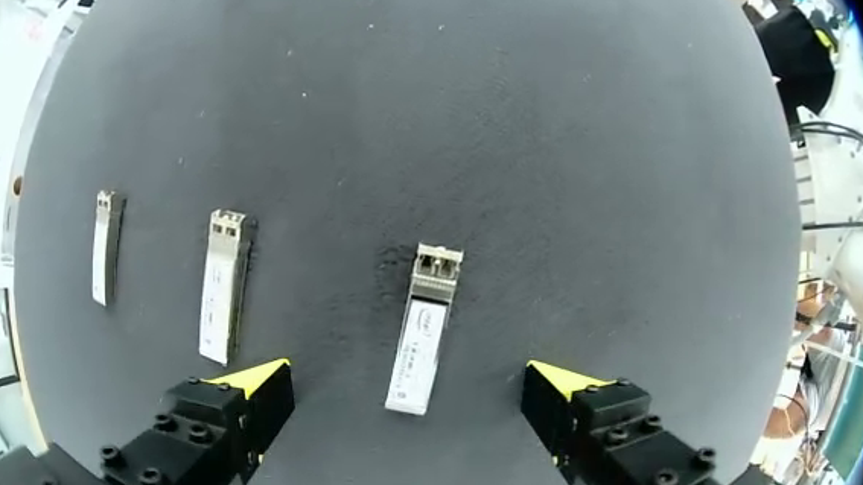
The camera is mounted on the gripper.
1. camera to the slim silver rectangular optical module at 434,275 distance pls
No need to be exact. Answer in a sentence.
The estimated depth of the slim silver rectangular optical module at 434,275 from the camera is 4 in.
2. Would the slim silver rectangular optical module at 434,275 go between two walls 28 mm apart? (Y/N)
Y
